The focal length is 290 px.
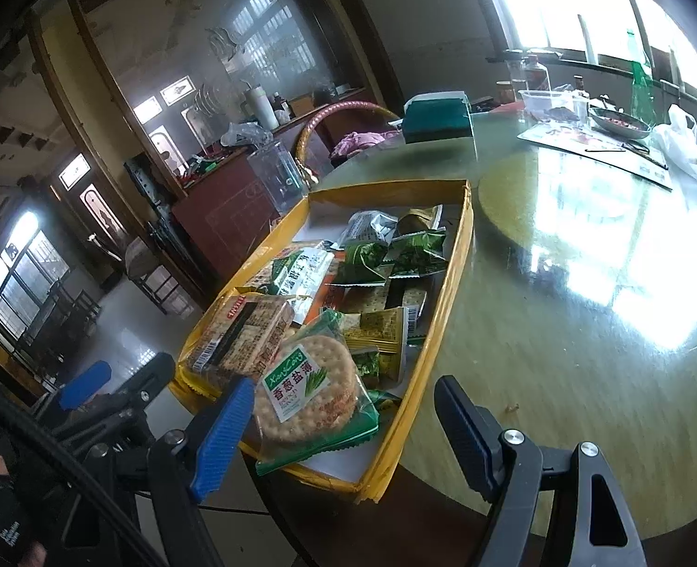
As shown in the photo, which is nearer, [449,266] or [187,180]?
[449,266]

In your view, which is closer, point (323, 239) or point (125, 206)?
point (323, 239)

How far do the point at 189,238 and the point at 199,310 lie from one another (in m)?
0.90

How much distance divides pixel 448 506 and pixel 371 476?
0.263 feet

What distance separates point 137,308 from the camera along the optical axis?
2.40 metres

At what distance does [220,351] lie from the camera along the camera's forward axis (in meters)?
0.18

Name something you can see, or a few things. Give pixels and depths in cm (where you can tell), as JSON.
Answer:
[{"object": "white plastic bag", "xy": [684, 143]}, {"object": "teal box", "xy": [435, 116], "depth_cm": 46.9}, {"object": "shallow yellow cardboard box", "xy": [459, 246], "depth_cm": 22.4}, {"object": "green label", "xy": [308, 399], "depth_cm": 14.7}, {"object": "metal bowl", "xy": [620, 121]}, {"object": "glass-topped round table", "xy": [581, 312]}]

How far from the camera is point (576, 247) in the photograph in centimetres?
23.6

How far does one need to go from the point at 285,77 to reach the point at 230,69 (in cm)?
30.5

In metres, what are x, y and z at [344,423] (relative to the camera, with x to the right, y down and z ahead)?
(-0.002, 0.071, 0.135)

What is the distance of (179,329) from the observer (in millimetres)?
1790

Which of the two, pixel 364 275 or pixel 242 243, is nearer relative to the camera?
pixel 364 275

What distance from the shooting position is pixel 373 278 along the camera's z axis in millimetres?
223

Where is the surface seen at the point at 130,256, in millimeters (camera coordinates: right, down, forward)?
(-1667, -235, 1750)

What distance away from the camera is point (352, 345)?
188mm

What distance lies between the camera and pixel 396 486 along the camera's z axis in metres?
0.17

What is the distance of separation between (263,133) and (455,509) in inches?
55.33

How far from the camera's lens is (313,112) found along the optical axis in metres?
1.26
